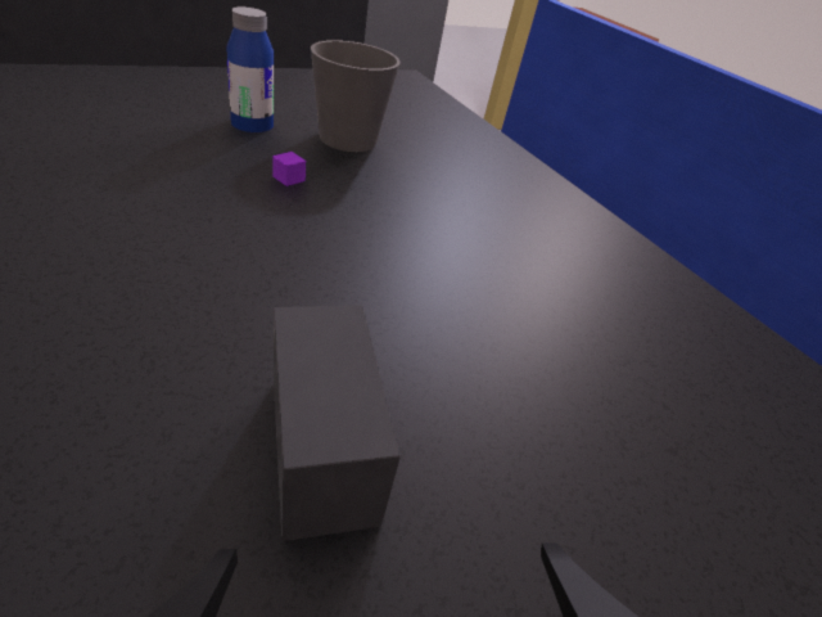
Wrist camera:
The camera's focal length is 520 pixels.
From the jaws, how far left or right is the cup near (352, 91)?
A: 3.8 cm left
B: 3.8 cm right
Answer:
A
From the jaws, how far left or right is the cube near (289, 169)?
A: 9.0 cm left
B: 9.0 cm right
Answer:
A
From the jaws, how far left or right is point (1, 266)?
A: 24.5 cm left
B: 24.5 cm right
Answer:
A
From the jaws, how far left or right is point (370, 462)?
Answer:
0.8 cm left
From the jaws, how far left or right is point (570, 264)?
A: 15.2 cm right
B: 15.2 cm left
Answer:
A
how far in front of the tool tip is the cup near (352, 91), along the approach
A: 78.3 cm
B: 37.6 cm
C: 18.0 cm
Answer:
B
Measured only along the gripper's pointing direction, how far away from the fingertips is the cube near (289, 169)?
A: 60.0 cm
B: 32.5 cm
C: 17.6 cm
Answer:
B
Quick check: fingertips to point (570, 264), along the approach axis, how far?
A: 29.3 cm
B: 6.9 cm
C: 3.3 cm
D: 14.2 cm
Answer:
A
